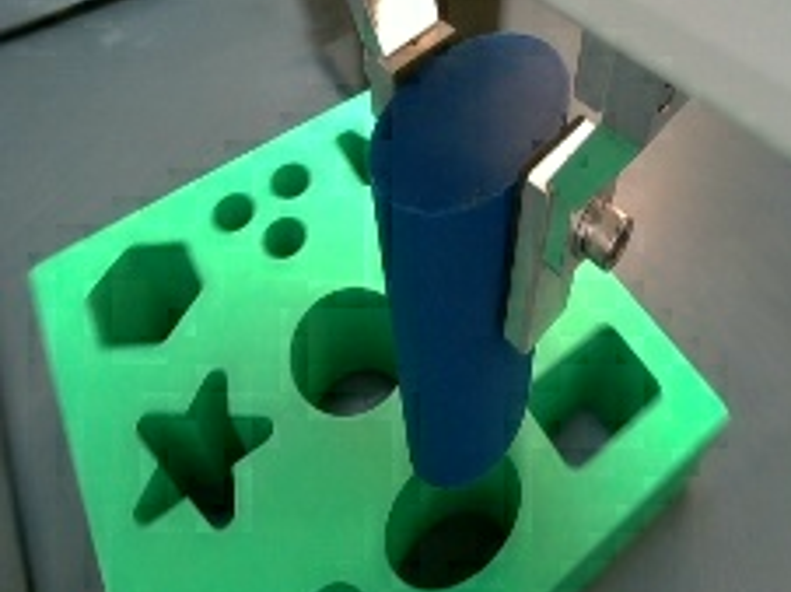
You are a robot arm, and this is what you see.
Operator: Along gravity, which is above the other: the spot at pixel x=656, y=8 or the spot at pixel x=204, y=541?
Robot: spot at pixel x=656, y=8
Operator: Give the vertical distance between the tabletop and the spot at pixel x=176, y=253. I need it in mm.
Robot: 42
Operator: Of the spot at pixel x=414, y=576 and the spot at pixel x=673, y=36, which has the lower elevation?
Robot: spot at pixel x=414, y=576
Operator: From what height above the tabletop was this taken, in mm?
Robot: 240
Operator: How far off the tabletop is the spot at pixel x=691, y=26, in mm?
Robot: 205
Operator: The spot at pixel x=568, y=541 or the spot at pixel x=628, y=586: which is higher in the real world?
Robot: spot at pixel x=568, y=541
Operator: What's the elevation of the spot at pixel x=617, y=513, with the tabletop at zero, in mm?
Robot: 49
